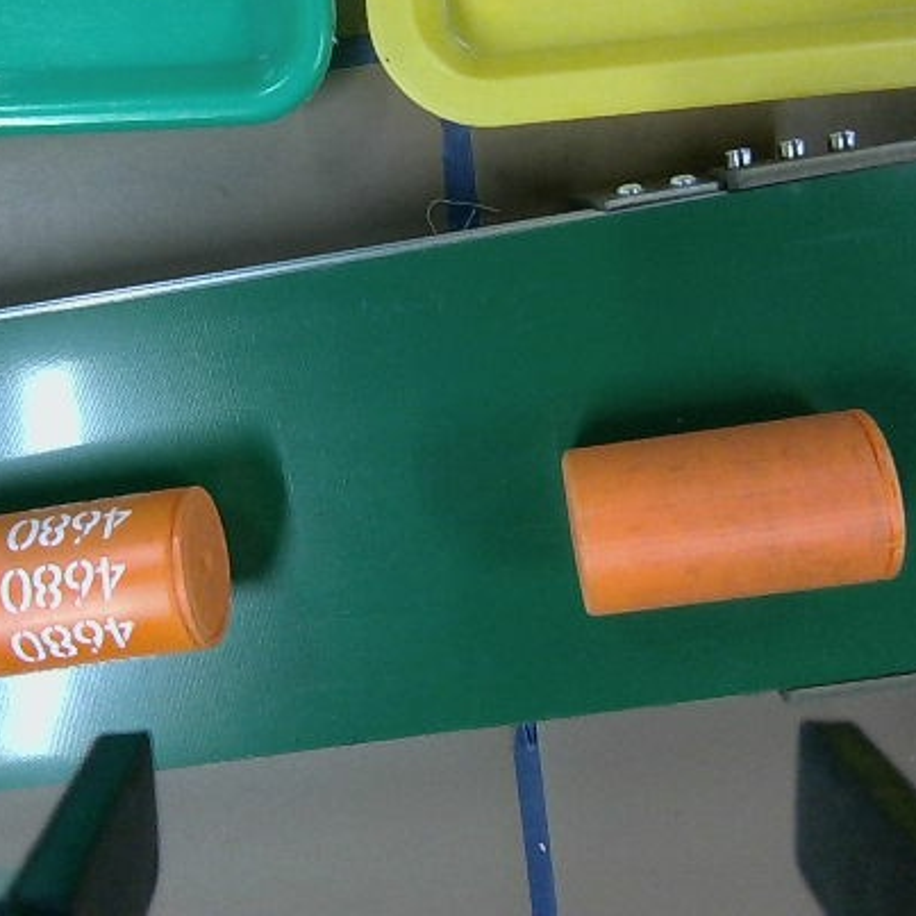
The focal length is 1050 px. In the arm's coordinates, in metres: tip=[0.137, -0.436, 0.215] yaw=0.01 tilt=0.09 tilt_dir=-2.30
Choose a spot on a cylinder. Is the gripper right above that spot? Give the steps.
Cylinder: at (787, 505)
Going straight down, the gripper lands at: (465, 486)
Gap right in the image ≈ 0.083 m
Gap up in the image ≈ 0.004 m
Image right, in the arm's axes = (cos(yaw), sin(yaw)) = (cos(0.01), sin(0.01)) = (1.000, 0.010)
Image up, in the arm's axes = (-sin(yaw), cos(yaw)) = (-0.010, 1.000)
Move = gap right · image right + gap up · image up = 0.083 · (1.000, 0.010) + 0.004 · (-0.010, 1.000) = (0.083, 0.005) m
Goal = tip + move = (0.137, -0.436) + (0.083, 0.005) = (0.220, -0.431) m
Length of the move = √(0.083² + 0.005²) = 0.083 m
Lined up (within 0.02 m)? 0.083 ≥ 0.02, so no
